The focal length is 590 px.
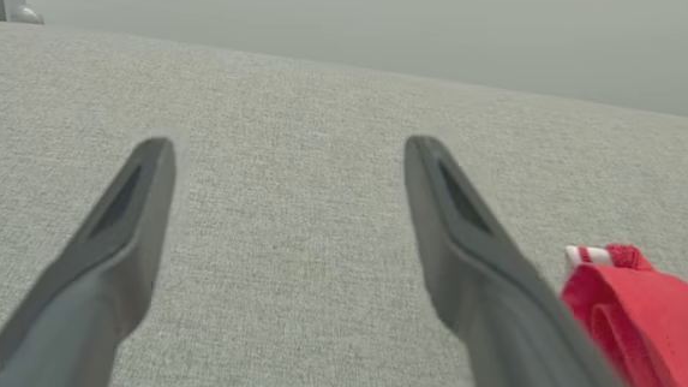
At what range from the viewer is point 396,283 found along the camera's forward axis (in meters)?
0.279

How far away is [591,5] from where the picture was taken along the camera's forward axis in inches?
25.93

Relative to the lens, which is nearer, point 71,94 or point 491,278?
point 491,278

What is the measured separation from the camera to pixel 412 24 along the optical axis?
681 millimetres

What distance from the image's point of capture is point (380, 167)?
34.5cm

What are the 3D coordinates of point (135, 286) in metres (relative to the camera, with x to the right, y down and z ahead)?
(-0.029, 0.013, 0.081)

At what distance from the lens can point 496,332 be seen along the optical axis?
8.1 centimetres

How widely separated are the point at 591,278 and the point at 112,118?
26.1cm

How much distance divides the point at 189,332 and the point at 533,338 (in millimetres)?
187

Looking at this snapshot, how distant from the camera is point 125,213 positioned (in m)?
0.085

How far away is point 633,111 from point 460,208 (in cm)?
45.8

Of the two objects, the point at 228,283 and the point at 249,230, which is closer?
the point at 228,283

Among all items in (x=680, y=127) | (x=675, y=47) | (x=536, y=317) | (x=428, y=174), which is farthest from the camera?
(x=675, y=47)

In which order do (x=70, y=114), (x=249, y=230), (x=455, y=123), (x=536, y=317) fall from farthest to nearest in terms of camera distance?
(x=455, y=123) → (x=70, y=114) → (x=249, y=230) → (x=536, y=317)

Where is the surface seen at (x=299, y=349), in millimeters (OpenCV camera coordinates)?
(-19, 62, 245)

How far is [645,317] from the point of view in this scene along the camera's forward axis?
0.706ft

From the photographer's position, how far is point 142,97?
36.1 cm

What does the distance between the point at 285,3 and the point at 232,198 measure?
43.1 centimetres

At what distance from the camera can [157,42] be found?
44.7 centimetres

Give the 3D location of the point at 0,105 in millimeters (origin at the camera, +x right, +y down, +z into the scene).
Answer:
(-209, -53, 330)

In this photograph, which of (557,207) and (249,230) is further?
(557,207)

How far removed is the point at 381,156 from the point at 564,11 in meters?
0.423

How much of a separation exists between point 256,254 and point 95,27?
556mm
